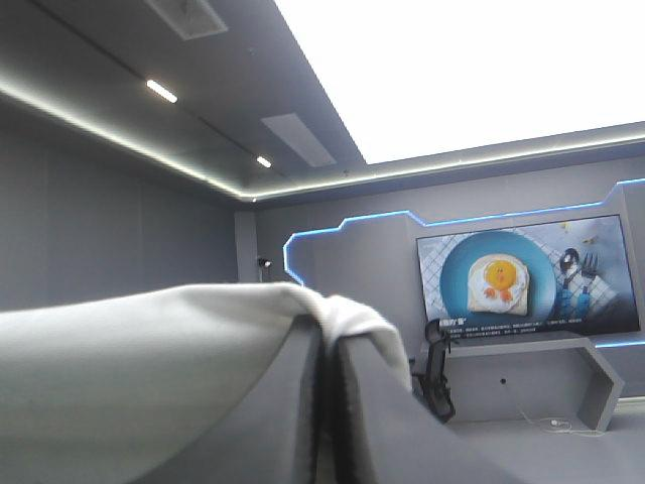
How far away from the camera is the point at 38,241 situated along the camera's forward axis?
300.5 centimetres

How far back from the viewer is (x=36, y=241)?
2987mm

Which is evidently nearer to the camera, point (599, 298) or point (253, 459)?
point (253, 459)

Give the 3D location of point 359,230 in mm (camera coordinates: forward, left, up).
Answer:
(5570, -427, -132)

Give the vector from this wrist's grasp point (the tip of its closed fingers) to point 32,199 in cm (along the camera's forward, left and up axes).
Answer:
(288.4, 172.7, 14.9)

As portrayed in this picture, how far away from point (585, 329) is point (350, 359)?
5.44 meters

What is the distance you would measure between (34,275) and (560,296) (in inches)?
176.59

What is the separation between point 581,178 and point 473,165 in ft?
3.52

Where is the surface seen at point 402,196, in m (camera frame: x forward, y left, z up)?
(5.525, -0.904, 0.250)

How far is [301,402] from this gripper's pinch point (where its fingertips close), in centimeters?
4.2

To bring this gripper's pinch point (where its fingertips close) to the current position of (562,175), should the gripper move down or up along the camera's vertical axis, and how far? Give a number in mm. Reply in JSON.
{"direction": "up", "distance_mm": 460}

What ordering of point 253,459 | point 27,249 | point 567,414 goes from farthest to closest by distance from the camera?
point 567,414, point 27,249, point 253,459

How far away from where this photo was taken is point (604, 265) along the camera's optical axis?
4816 millimetres

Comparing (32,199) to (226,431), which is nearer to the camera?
(226,431)

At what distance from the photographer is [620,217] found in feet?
15.77

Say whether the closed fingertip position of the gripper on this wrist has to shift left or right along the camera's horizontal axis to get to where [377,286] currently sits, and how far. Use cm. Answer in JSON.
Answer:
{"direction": "right", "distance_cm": 60.7}

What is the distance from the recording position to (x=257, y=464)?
0.06 meters

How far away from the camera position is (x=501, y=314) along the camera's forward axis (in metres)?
5.04

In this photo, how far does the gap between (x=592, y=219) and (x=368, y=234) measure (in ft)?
7.26

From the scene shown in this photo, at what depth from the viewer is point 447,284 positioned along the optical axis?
520.6 centimetres

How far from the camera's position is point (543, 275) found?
195.59 inches

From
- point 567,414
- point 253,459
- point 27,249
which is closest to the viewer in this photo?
point 253,459

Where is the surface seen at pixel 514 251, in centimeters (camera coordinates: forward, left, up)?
(508.4, -196.3, -33.5)

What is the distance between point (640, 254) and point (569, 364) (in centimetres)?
122.8

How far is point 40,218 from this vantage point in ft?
9.99

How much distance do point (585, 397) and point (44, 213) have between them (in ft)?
15.78

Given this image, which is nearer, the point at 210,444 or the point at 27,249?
the point at 210,444
